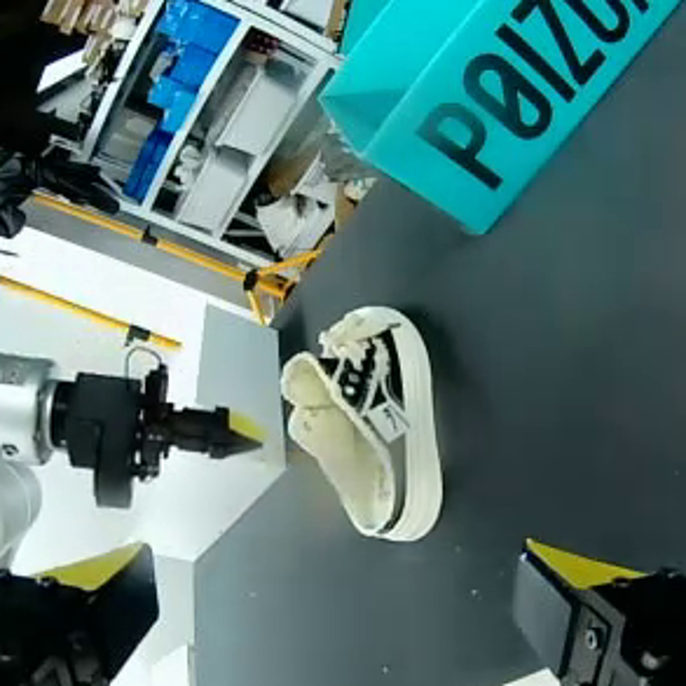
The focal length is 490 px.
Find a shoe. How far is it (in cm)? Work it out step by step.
Position in the image: (366, 420)
Edge pixels: (292, 436), (433, 418)
Size in pixels = sqrt((433 - 292)**2 + (436 - 418)**2) = 142 px
Real size ~ 13.2 cm
Depth = focal length * real size / size in pixels = 490 * 13.2 / 142 = 45.5 cm
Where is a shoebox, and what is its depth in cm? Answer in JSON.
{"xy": [523, 43], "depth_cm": 32.9}
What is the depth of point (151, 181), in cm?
229.0
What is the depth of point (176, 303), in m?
2.41
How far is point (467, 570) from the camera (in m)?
0.36
